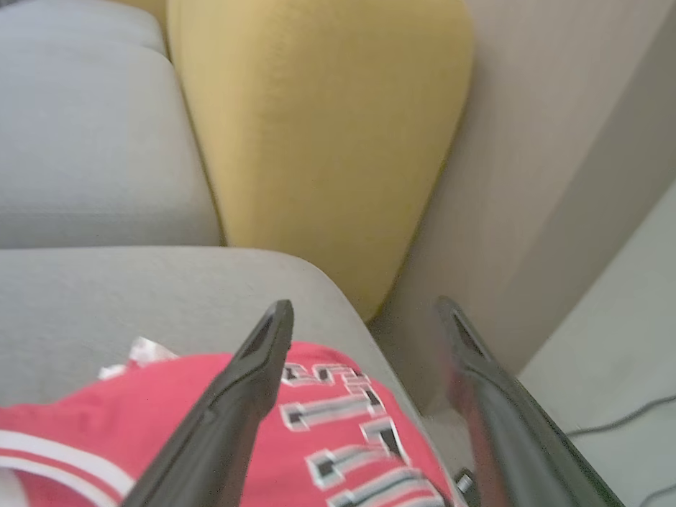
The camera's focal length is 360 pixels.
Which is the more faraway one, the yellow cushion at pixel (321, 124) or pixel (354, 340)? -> The yellow cushion at pixel (321, 124)
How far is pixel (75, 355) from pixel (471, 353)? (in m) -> 0.271 metres
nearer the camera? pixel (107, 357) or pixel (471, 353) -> Pixel (471, 353)
